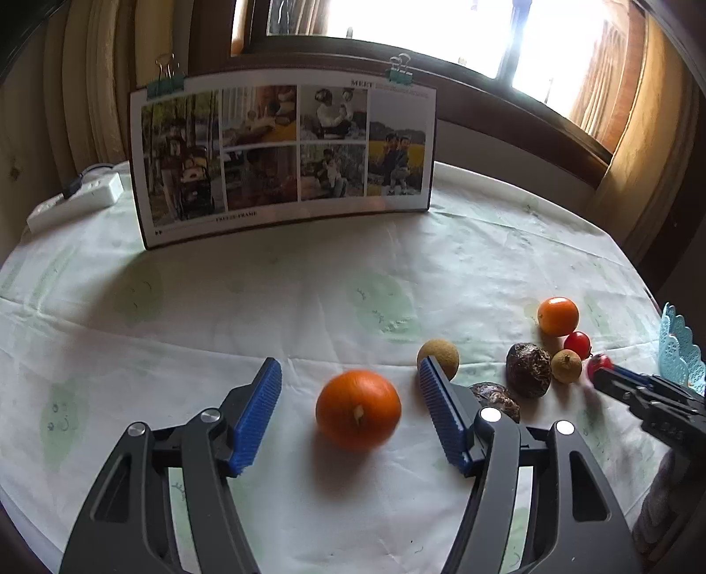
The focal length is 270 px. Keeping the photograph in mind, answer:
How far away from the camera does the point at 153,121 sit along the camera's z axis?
13.8 centimetres

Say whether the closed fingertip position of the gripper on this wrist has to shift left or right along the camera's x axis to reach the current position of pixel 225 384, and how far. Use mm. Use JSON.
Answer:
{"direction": "left", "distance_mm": 68}

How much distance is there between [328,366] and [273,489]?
7.5cm

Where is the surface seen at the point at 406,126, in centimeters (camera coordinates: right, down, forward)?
(5.5, -16.3, 22.8)

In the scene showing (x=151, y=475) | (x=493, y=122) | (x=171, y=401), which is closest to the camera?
(x=151, y=475)

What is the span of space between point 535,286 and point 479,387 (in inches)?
6.43

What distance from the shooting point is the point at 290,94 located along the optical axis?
175mm

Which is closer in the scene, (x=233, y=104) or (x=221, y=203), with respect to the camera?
(x=233, y=104)

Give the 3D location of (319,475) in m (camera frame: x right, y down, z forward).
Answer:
(-0.015, 0.087, 0.108)

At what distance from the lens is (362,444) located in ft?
0.329

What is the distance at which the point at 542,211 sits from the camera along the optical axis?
36.8cm

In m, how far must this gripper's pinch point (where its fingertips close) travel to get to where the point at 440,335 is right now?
0.077

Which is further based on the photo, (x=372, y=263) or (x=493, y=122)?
(x=493, y=122)

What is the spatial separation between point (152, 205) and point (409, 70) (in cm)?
59.6

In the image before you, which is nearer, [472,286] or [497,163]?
[472,286]

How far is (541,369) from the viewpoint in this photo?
14.1cm

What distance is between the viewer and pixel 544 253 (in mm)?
282

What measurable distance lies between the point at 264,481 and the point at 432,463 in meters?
0.085

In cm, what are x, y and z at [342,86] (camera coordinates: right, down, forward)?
(-0.6, -17.8, 18.6)

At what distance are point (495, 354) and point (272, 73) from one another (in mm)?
276

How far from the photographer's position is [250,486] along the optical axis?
0.321 ft

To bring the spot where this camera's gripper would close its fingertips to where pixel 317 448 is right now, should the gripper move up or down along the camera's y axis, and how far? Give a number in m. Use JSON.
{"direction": "down", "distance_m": 0.042}

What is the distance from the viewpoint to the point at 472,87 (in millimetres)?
471

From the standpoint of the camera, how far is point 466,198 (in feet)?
1.088

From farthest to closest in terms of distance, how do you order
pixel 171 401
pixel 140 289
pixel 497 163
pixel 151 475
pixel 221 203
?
1. pixel 497 163
2. pixel 221 203
3. pixel 140 289
4. pixel 171 401
5. pixel 151 475

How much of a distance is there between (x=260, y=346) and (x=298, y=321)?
29mm

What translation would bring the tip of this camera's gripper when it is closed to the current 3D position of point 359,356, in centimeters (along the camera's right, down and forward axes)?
(0.6, 0.3, 2.7)
